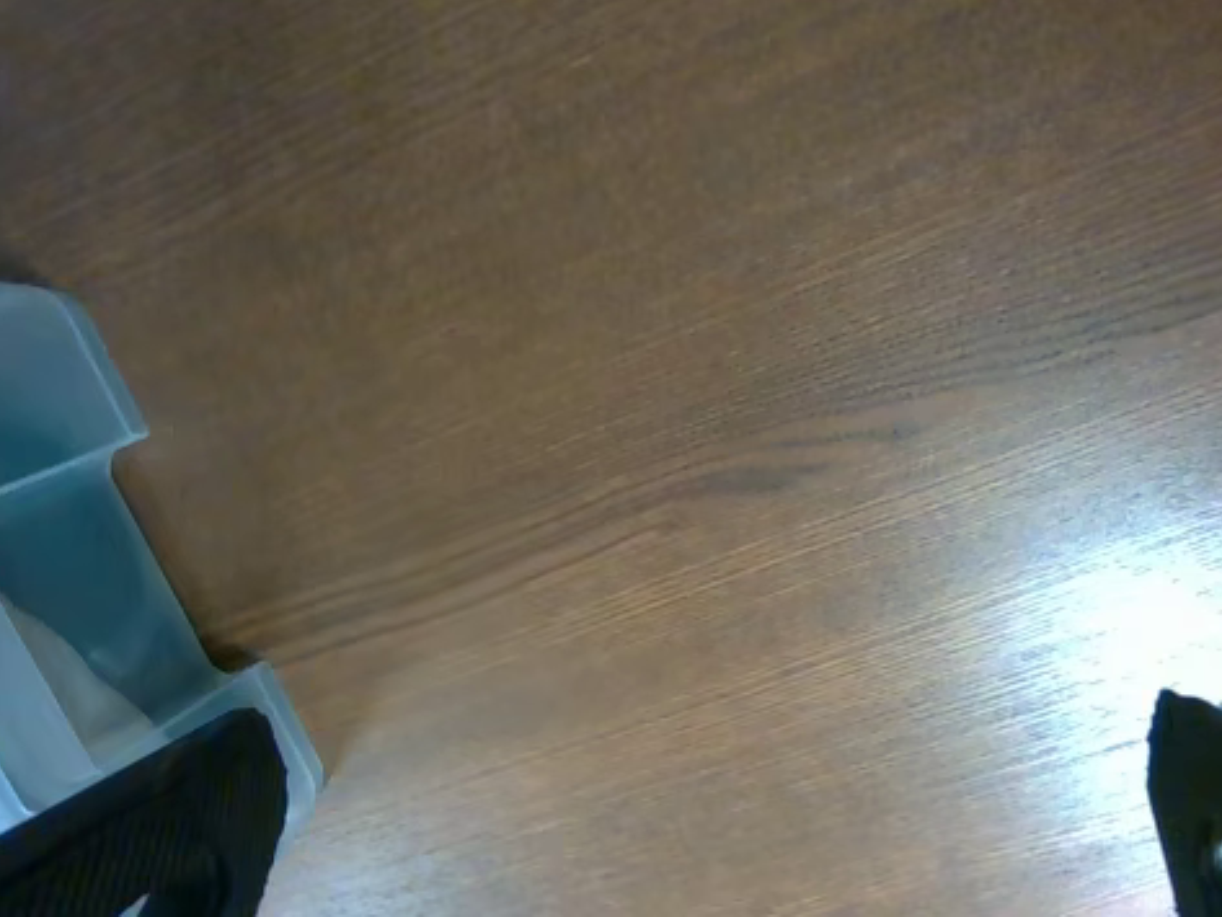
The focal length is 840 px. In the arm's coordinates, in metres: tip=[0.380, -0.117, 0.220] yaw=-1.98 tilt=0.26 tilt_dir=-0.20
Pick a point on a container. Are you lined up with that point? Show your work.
Container: at (42, 621)
Spot straight below the gripper: (716, 436)
Offset right in the picture: about -0.222 m
Offset up in the picture: about -0.055 m
Picture right, in the arm's axes = (cos(yaw), sin(yaw)) = (cos(-1.98), sin(-1.98)) = (-0.398, -0.917)
Picture up, in the arm's axes = (-sin(yaw), cos(yaw)) = (0.917, -0.398)
Move = offset right * picture right + offset up * picture up = -0.222 * (-0.398, -0.917) + (-0.055) * (0.917, -0.398) = (0.038, 0.225) m
Goal = tip + move = (0.380, -0.117) + (0.038, 0.225) = (0.418, 0.108) m
Length of the move = sqrt(0.038^2 + 0.225^2) = 0.228 m
Lined up (within 0.02 m)? 0.228 >= 0.02, so no
